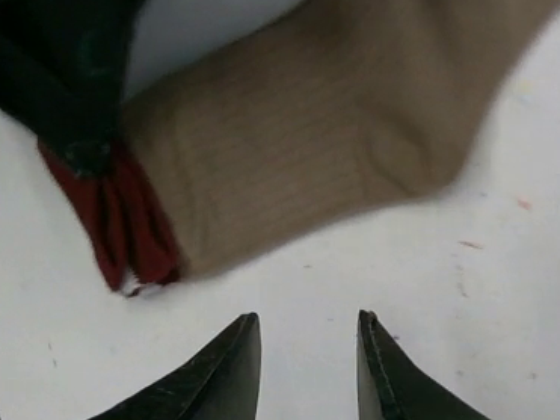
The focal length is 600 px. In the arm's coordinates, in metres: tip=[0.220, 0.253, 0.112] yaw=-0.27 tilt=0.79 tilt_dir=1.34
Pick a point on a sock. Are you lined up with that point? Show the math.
Sock: at (346, 108)
Spot straight below the gripper: (328, 276)
Error right in the image ~ 0.007 m
Error up in the image ~ 0.071 m
Image right, in the arm's axes = (cos(yaw), sin(yaw)) = (cos(-0.27), sin(-0.27)) = (0.964, -0.267)
Image up, in the arm's axes = (-sin(yaw), cos(yaw)) = (0.267, 0.964)
Move = error right * image right + error up * image up = 0.007 * (0.964, -0.267) + 0.071 * (0.267, 0.964) = (0.026, 0.067) m
Target = tip + move = (0.220, 0.253) + (0.026, 0.067) = (0.246, 0.320) m
Length of the move = sqrt(0.026**2 + 0.067**2) = 0.072 m
Lined up (within 0.02 m)? 0.072 >= 0.02, so no
